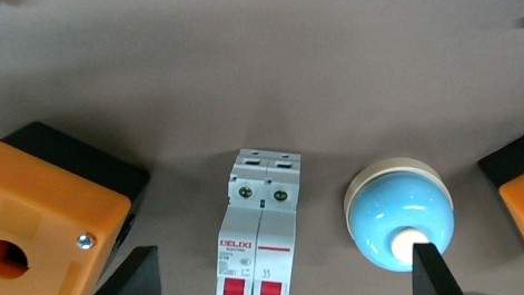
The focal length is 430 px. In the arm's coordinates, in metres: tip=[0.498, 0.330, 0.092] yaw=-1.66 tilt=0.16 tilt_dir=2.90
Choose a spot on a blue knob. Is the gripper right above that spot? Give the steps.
Blue knob: at (399, 216)
Spot straight below the gripper: (294, 182)
Error right in the picture ~ 0.055 m
Error up in the picture ~ -0.021 m
Picture right, in the arm's axes = (cos(yaw), sin(yaw)) = (cos(-1.66), sin(-1.66)) = (-0.089, -0.996)
Picture up, in the arm's axes = (-sin(yaw), cos(yaw)) = (0.996, -0.089)
Move = error right * picture right + error up * picture up = 0.055 * (-0.089, -0.996) + (-0.021) * (0.996, -0.089) = (-0.026, -0.053) m
Target = tip + move = (0.498, 0.330) + (-0.026, -0.053) = (0.472, 0.277) m
Distance to move = sqrt((-0.026)**2 + (-0.053)**2) = 0.059 m
Lined up (within 0.02 m)? 0.059 >= 0.02, so no
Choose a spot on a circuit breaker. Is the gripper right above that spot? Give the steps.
Circuit breaker: at (258, 232)
Spot straight below the gripper: (294, 182)
Error right in the picture ~ -0.016 m
Error up in the picture ~ -0.014 m
Picture right, in the arm's axes = (cos(yaw), sin(yaw)) = (cos(-1.66), sin(-1.66)) = (-0.089, -0.996)
Picture up, in the arm's axes = (-sin(yaw), cos(yaw)) = (0.996, -0.089)
Move = error right * picture right + error up * picture up = -0.016 * (-0.089, -0.996) + (-0.014) * (0.996, -0.089) = (-0.013, 0.017) m
Target = tip + move = (0.498, 0.330) + (-0.013, 0.017) = (0.485, 0.347) m
Distance to move = sqrt((-0.013)**2 + 0.017**2) = 0.021 m
Lined up (within 0.02 m)? 0.021 >= 0.02, so no
